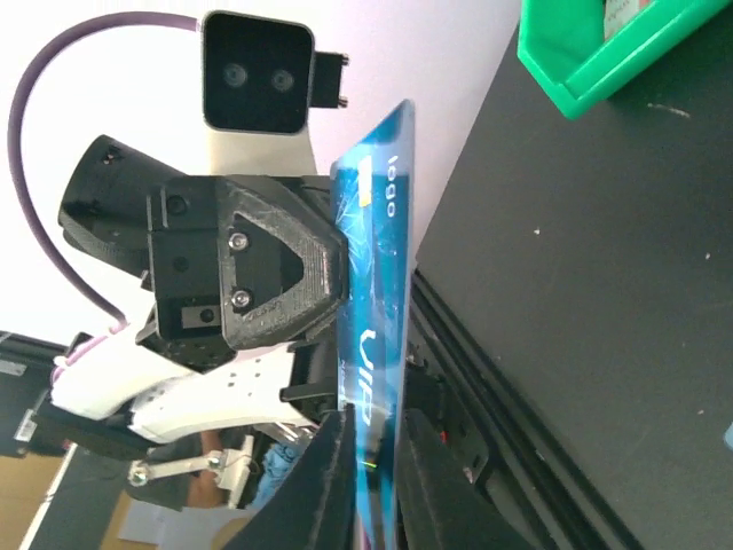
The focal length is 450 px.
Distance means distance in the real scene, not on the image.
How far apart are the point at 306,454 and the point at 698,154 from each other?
0.301m

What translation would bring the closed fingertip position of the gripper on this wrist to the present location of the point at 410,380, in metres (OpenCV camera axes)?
(0.043, 0.064, 0.323)

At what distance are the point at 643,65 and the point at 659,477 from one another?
0.859 ft

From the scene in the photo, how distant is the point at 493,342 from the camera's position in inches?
15.93

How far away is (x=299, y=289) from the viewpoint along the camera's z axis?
124mm

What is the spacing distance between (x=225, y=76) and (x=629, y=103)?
0.304 metres

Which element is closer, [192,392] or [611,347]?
[611,347]

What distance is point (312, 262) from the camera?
117mm

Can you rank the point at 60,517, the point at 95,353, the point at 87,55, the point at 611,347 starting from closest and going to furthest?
the point at 611,347, the point at 95,353, the point at 87,55, the point at 60,517

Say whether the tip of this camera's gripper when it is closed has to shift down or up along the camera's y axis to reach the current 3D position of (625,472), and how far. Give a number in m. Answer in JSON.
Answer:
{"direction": "down", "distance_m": 0.075}

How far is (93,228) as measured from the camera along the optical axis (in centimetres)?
23.0

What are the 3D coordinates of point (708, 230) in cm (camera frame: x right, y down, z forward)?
(19.0, -2.5, 24.2)

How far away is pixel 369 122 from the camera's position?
25.17 inches

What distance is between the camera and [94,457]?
2.719 feet

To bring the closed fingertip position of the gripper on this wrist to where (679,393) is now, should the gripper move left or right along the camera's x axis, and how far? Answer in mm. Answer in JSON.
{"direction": "right", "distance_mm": 162}

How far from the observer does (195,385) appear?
42.6 centimetres

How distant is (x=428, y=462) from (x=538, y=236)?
354mm

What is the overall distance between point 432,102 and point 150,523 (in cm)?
353.0

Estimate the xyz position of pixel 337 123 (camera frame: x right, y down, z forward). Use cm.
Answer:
(-3.5, -21.7, 63.4)

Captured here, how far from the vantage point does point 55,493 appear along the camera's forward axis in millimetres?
761

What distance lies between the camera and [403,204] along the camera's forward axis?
0.265 ft

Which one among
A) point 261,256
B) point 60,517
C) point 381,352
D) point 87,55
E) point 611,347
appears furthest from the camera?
point 60,517

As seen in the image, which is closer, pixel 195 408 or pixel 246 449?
pixel 195 408

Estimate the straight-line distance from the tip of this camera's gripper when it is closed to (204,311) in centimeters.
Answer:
11.4

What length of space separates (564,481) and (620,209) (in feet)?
0.609

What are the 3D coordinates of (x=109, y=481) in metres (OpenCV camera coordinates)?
(-0.481, 0.391, 0.844)
